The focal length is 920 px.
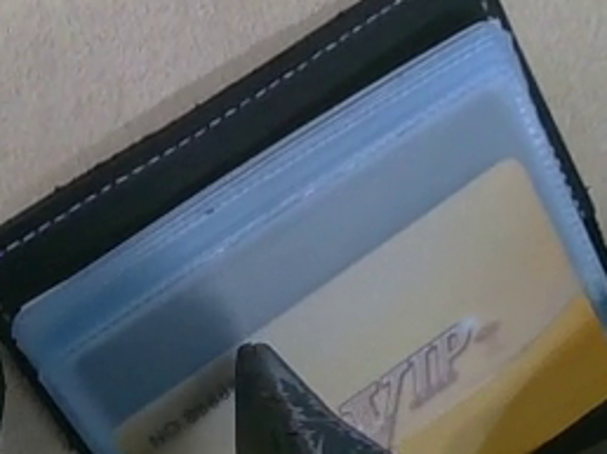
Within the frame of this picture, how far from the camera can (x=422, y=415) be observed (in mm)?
170

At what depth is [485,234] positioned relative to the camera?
0.556ft

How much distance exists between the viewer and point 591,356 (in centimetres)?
18.4

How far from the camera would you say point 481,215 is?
0.552ft

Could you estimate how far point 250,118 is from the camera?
151mm

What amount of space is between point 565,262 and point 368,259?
0.043 metres

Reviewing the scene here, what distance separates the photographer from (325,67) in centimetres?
15.6

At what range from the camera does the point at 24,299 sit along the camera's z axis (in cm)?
14.5

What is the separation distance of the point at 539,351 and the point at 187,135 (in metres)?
0.079

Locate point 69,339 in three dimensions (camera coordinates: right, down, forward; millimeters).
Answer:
(-38, 19, 146)

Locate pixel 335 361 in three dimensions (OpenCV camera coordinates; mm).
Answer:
(5, 23, 161)

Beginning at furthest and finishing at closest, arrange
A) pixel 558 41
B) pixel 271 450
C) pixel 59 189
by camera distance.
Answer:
pixel 558 41 > pixel 59 189 > pixel 271 450

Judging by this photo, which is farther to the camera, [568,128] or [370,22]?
[568,128]

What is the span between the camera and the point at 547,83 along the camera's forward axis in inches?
6.98

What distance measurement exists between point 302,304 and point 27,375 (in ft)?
0.157

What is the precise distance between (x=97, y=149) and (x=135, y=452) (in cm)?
5.2

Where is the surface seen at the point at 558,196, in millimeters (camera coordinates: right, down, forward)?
(46, -6, 177)

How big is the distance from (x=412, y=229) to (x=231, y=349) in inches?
1.47

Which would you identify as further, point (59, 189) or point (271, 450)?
point (59, 189)

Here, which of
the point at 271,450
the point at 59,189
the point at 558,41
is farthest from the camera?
the point at 558,41

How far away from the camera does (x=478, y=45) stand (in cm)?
16.2

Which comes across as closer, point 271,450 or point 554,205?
point 271,450

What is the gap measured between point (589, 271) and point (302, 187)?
0.207 feet
